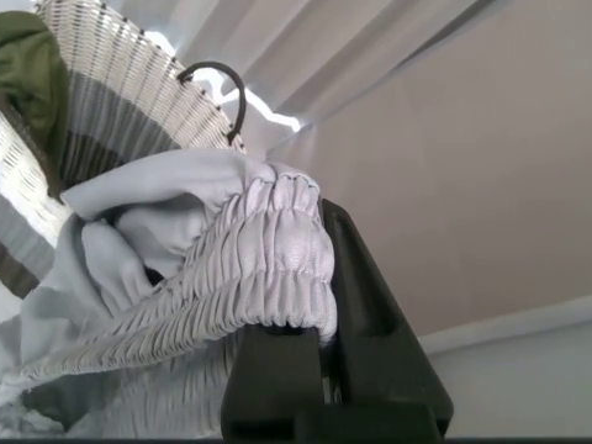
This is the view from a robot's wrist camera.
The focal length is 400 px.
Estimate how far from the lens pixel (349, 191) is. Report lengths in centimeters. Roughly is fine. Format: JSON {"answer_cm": 121}
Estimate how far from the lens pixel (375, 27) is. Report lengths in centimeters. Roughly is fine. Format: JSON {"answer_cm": 137}
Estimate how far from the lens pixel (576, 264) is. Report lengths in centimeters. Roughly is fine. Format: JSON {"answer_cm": 77}
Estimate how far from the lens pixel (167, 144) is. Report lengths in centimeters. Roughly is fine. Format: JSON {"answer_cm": 79}
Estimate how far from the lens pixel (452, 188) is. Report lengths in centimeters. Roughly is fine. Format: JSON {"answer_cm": 99}
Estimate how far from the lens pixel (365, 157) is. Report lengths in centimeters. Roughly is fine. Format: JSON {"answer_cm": 122}
